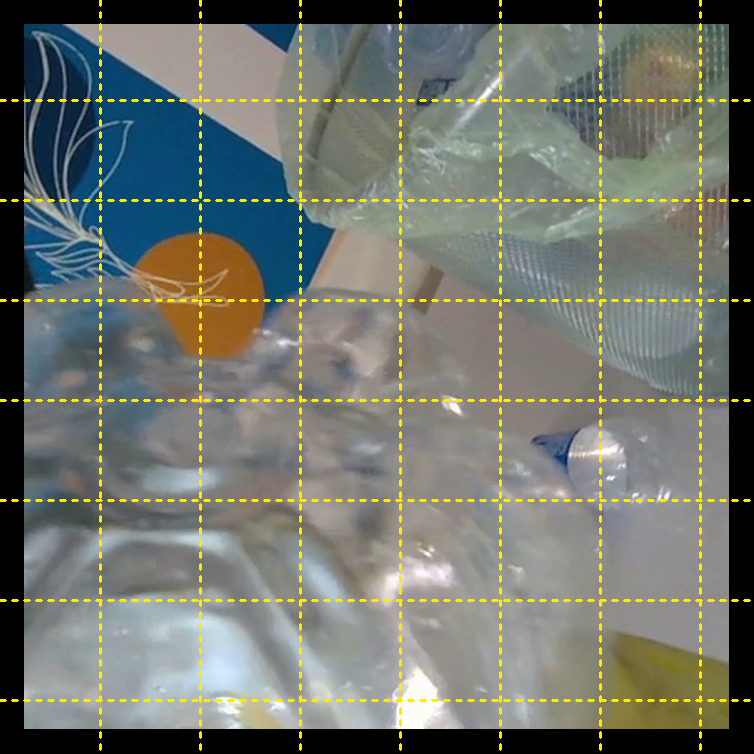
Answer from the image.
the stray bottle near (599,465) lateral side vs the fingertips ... right
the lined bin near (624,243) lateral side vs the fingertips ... right
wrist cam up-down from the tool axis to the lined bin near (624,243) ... up by 1 cm
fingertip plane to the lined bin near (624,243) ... 24 cm
